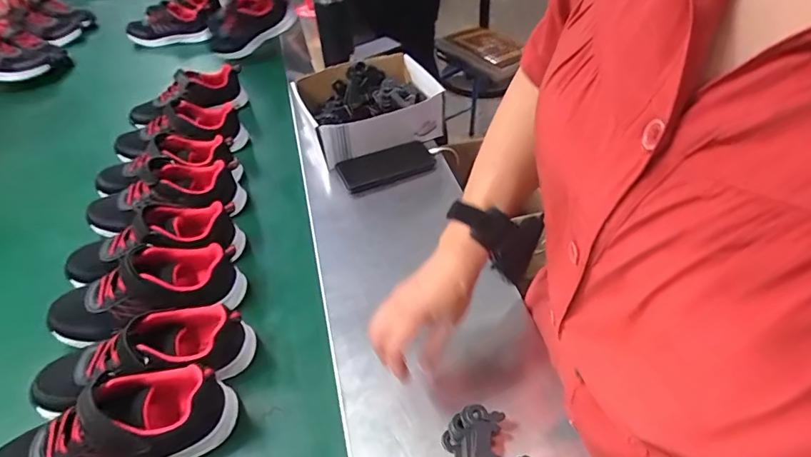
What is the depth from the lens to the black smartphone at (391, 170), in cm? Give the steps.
Edges: (341, 180), (432, 154)
Actual size across the view ≈ 15.8 cm
Size in the image = √((432 − 341)² + (180 − 154)²) = 95 px
Focal length ≈ 450 px
Depth = focal length × actual size / size in the image = 450 × 15.8 / 95 = 74.8 cm
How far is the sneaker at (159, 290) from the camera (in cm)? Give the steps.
Edges: (46, 322), (242, 273)
Actual size across the view ≈ 25.7 cm
Size in the image = √((242 − 46)² + (322 − 273)²) = 202 px
Depth = focal length × actual size / size in the image = 450 × 25.7 / 202 = 57.3 cm
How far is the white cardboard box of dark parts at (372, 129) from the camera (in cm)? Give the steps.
Edges: (306, 124), (443, 87)
Actual size across the view ≈ 26.0 cm
Size in the image = √((443 − 306)² + (124 − 87)²) = 142 px
Depth = focal length × actual size / size in the image = 450 × 26.0 / 142 = 82.4 cm
